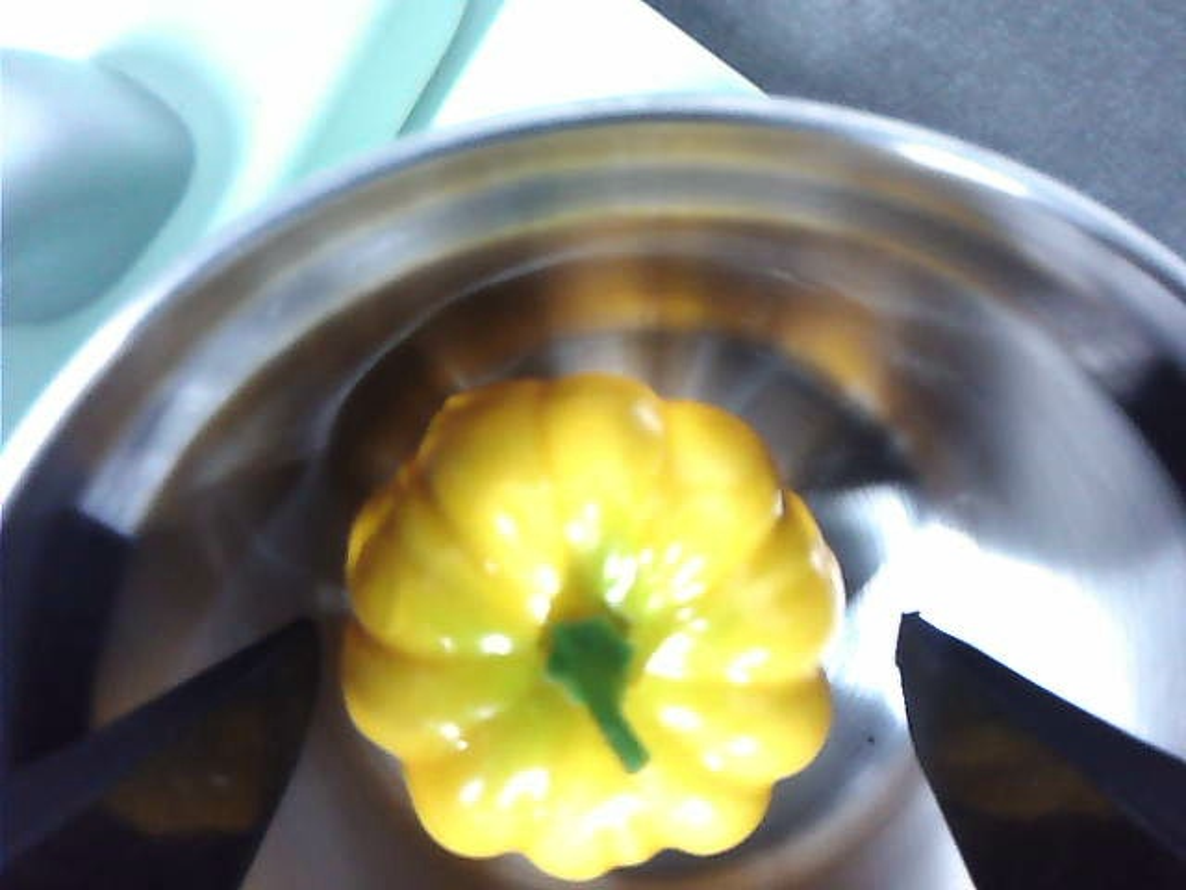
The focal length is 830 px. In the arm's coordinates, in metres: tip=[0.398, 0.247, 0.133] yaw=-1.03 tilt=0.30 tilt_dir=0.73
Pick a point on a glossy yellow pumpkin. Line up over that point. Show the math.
Glossy yellow pumpkin: pixel (590, 722)
Spot straight below the gripper: (614, 643)
Offset right in the picture ≈ -0.002 m
Offset up in the picture ≈ -0.008 m
Picture right, in the arm's axes = (cos(yaw), sin(yaw)) = (cos(-1.03), sin(-1.03)) = (0.515, -0.857)
Picture up, in the arm's axes = (-sin(yaw), cos(yaw)) = (0.857, 0.515)
Move = offset right × picture right + offset up × picture up = -0.002 × (0.515, -0.857) + (-0.008) × (0.857, 0.515) = (-0.008, -0.002) m
Goal = tip + move = (0.398, 0.247) + (-0.008, -0.002) = (0.390, 0.245) m
Distance to move = √((-0.008)² + (-0.002)²) = 0.008 m
Already lined up (within 0.02 m)? 0.008 < 0.02, so yes
